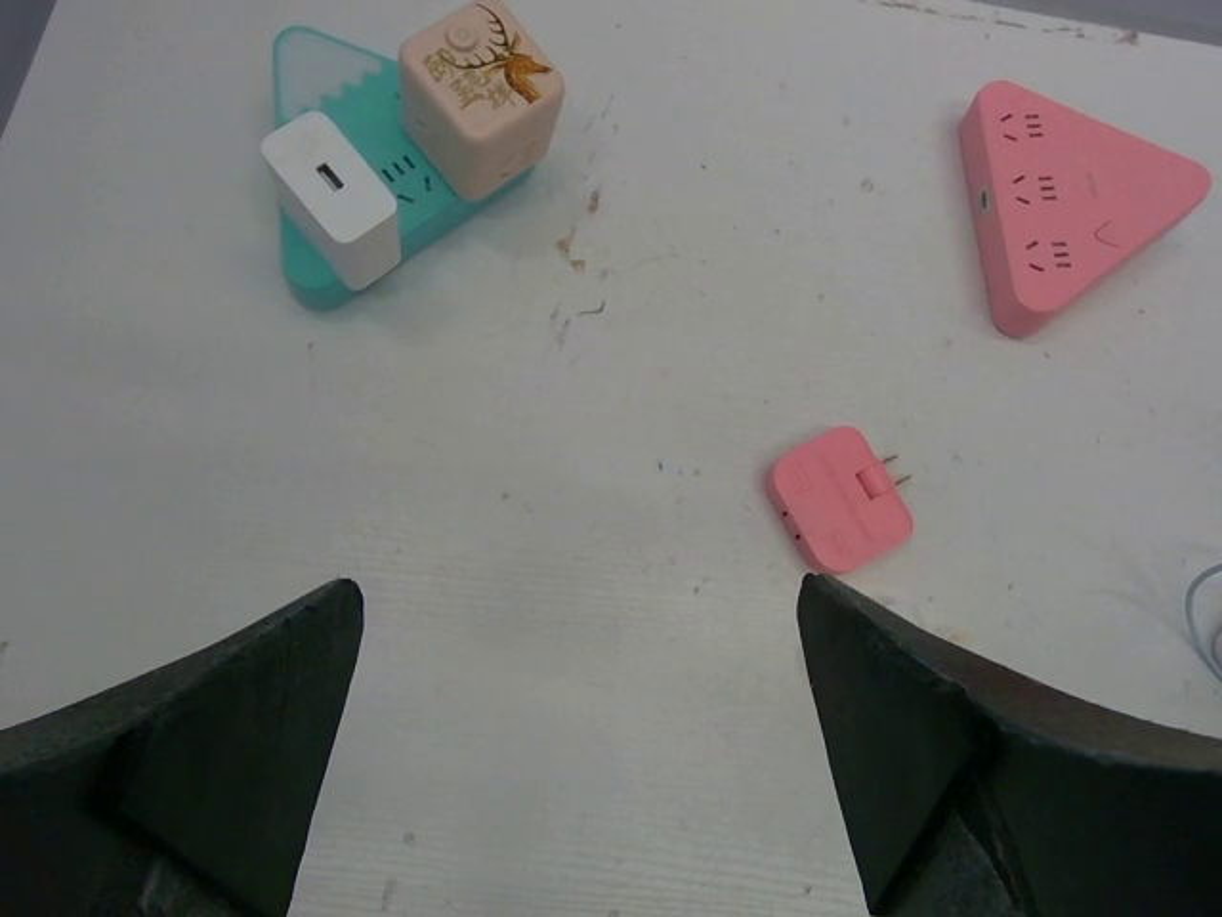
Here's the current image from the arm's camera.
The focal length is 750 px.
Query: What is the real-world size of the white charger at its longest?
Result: 7.3 centimetres
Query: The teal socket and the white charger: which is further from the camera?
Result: The teal socket
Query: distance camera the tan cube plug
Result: 31.7 centimetres
